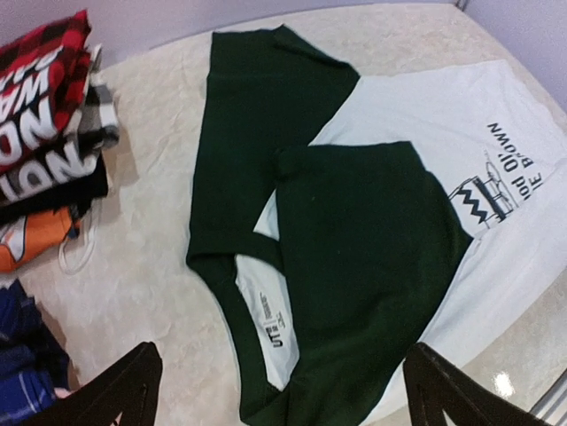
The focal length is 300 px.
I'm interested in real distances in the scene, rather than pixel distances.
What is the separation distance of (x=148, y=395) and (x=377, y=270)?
0.783ft

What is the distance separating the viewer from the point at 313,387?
0.23 metres

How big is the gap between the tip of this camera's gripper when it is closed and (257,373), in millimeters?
172

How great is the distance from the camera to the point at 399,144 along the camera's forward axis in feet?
1.12

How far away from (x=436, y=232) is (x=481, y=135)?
0.19m

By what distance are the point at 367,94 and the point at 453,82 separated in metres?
0.17

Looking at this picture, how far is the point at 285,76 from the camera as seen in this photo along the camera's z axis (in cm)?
39.2

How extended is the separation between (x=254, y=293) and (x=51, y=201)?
23.1 cm

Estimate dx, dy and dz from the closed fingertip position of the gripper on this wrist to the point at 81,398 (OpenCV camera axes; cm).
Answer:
(-5.1, -0.5, -3.8)

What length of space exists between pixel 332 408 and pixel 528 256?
0.29 m

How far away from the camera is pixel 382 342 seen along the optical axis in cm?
24.5

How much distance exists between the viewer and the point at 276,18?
474 millimetres

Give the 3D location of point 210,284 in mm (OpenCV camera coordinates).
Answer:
(-66, 71, 272)

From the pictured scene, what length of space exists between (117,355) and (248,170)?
0.774ft

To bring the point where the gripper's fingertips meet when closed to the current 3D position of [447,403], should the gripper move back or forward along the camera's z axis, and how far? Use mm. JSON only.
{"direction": "back", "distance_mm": 31}

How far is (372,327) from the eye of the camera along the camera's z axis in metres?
0.25

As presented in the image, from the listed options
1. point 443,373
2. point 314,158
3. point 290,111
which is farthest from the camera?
point 290,111

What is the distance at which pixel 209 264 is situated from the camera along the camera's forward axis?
27.7 centimetres

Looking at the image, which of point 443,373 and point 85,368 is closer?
point 443,373

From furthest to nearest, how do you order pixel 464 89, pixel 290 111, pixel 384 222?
pixel 464 89 > pixel 290 111 > pixel 384 222

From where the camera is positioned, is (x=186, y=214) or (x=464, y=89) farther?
(x=464, y=89)

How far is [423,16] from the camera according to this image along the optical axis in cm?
51.2

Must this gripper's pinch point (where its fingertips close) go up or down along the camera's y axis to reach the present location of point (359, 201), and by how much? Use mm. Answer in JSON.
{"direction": "up", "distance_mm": 59}

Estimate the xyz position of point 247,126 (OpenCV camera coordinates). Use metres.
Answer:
(-0.040, -0.098, 0.352)

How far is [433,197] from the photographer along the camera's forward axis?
12.17 inches

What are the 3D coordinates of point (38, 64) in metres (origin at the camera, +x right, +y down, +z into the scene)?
(-0.229, -0.136, 0.198)

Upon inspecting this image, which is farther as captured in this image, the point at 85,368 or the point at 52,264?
the point at 52,264
